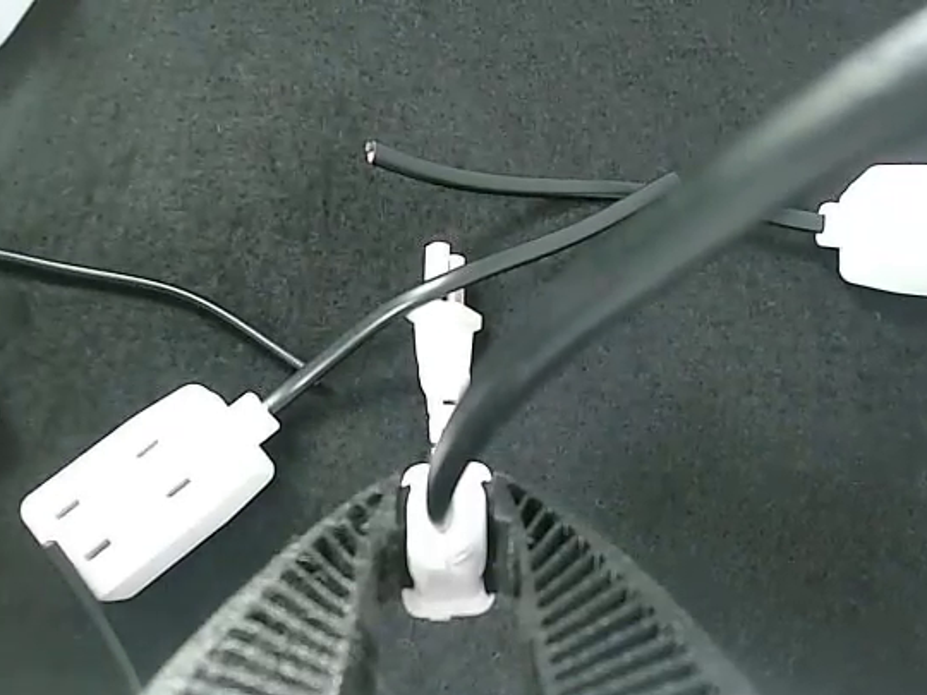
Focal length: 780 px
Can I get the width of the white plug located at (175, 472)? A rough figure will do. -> 3 cm.
